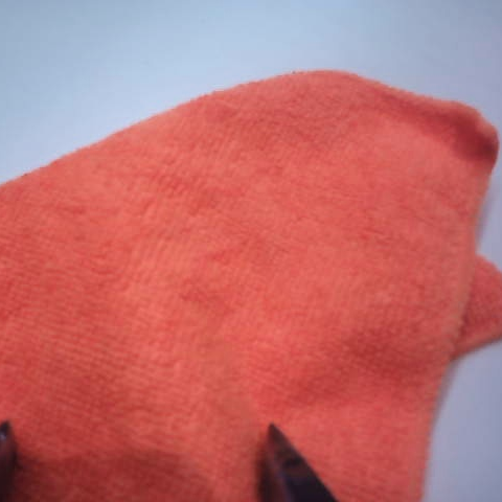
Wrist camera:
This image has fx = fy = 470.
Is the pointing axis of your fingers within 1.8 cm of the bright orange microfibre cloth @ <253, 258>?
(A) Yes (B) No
B
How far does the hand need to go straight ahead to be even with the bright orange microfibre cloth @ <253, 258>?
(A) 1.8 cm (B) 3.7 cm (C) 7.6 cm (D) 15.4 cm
B
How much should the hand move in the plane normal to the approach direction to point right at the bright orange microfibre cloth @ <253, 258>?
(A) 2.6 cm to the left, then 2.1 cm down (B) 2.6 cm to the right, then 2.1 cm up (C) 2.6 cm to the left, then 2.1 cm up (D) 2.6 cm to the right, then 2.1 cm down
B
